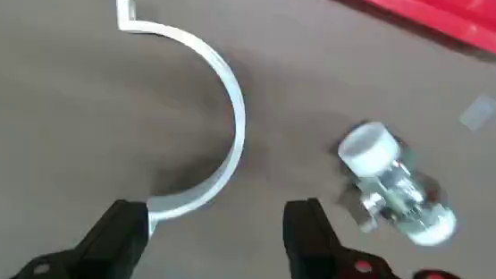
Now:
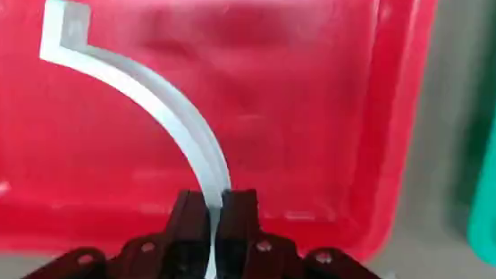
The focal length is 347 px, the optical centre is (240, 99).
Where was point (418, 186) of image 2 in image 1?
out of view
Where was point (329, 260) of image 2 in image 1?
on the gripper
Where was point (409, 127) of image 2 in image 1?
out of view
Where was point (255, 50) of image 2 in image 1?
out of view
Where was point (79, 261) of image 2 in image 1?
on the gripper
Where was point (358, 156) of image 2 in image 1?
out of view
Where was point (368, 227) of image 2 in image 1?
out of view
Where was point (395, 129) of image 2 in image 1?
out of view
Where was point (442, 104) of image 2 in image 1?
out of view
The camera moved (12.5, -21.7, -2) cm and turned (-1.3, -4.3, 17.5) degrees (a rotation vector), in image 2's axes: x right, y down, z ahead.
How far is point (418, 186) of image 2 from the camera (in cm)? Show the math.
In image 1: out of view, so can't triangulate
Depth by eye ≈ 26.5 cm
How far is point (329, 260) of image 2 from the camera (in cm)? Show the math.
In image 1: it moves with the camera, so can't triangulate
Depth by eye ≈ 9.7 cm
